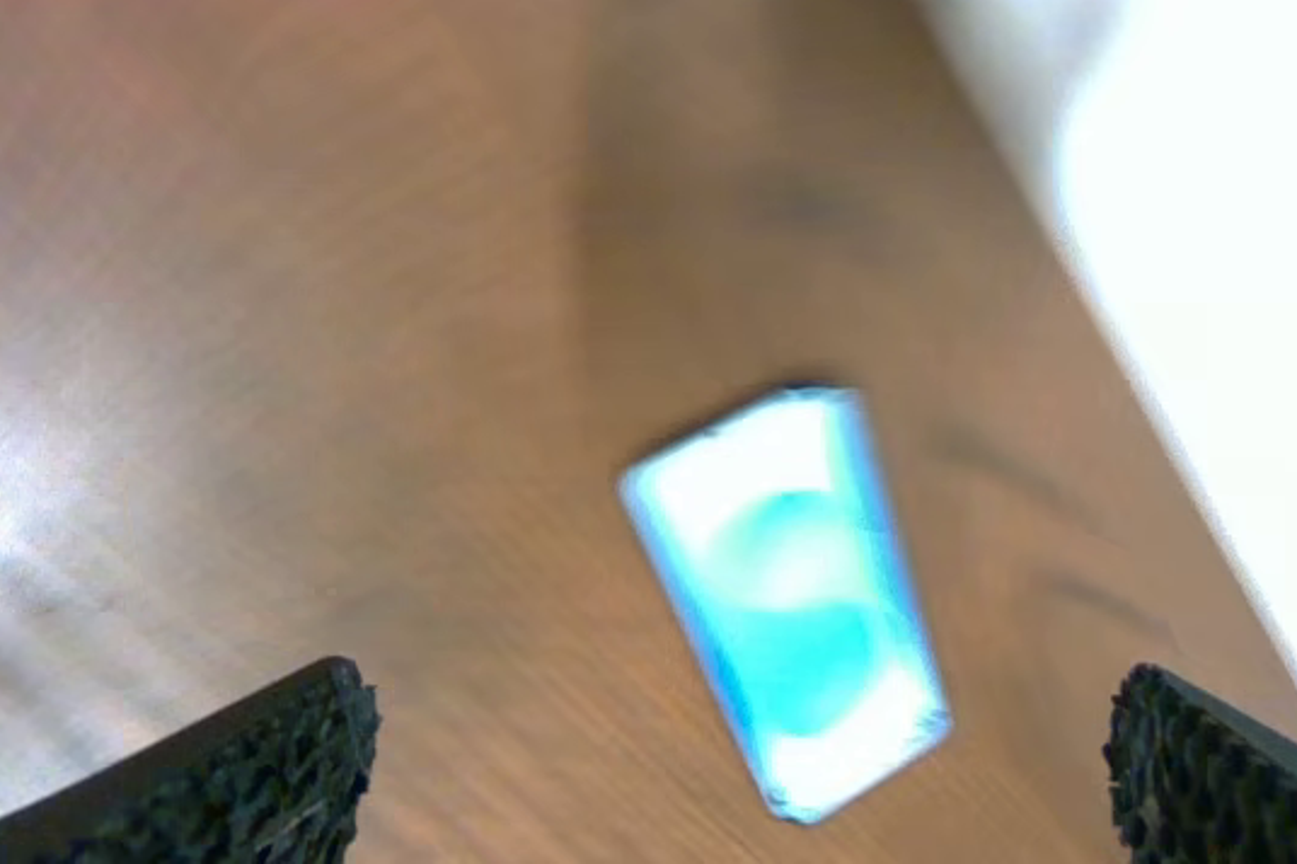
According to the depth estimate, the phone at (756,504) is 10.2 inches from the camera.
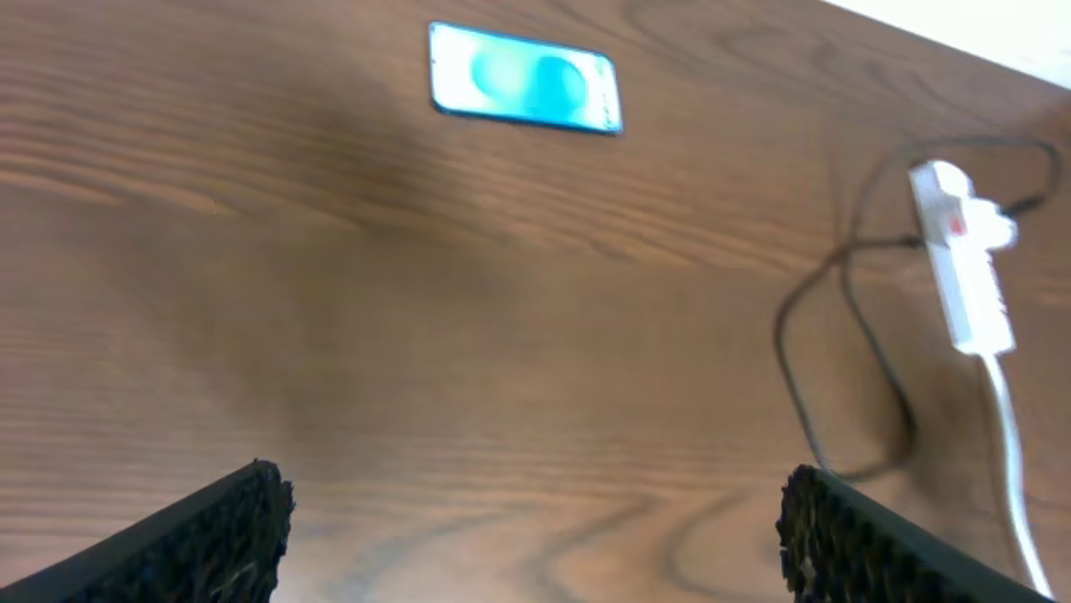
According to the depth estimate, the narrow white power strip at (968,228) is 20.6 inches from the camera.
